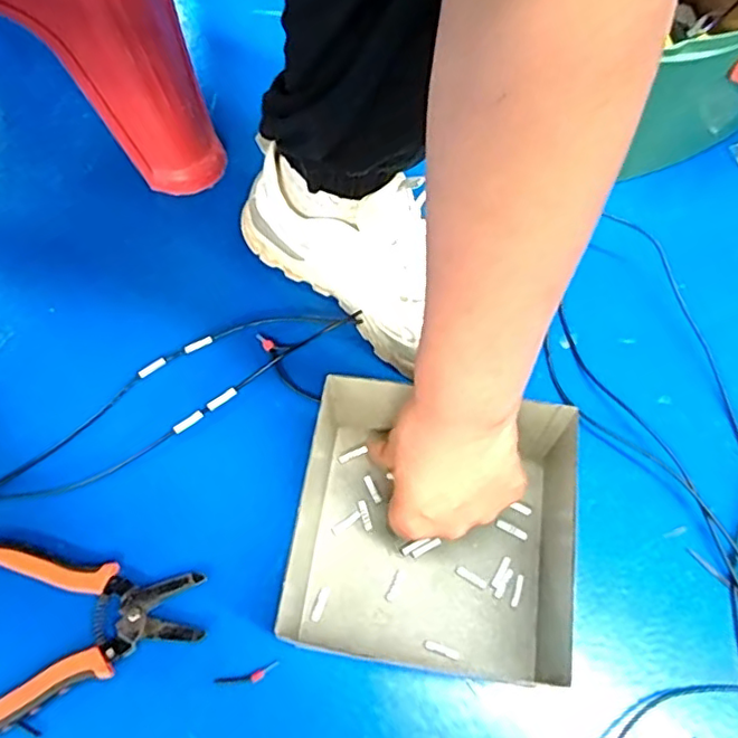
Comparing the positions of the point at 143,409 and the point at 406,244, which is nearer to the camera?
the point at 406,244

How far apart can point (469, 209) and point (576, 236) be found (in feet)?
0.14

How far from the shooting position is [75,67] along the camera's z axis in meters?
0.47

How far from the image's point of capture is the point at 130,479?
0.47m

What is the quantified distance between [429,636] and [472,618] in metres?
0.03

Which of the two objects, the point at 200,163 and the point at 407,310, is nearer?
the point at 407,310

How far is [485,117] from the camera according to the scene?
21.9 centimetres

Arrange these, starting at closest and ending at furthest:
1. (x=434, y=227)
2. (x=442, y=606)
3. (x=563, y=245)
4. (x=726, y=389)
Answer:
1. (x=563, y=245)
2. (x=434, y=227)
3. (x=442, y=606)
4. (x=726, y=389)

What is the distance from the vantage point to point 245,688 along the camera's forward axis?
409 mm

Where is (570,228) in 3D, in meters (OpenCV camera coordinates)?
(0.077, -0.054, 0.250)

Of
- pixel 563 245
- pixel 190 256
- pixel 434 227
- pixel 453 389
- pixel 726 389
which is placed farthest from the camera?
pixel 190 256

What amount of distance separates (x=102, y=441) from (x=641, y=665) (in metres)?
0.39

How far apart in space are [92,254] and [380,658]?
0.40 m

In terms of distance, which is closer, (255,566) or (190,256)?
(255,566)

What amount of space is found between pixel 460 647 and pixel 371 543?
85 millimetres

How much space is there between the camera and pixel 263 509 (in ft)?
1.50

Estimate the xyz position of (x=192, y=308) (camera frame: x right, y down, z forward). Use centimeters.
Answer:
(-14.3, -4.9, 53.0)

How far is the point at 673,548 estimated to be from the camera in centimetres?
43.7

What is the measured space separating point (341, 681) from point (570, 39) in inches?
14.67

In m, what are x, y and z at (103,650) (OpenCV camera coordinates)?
(-0.166, 0.176, 0.409)

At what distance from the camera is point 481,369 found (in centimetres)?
30.0

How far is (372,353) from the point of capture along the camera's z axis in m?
0.51

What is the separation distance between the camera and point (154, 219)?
579 mm
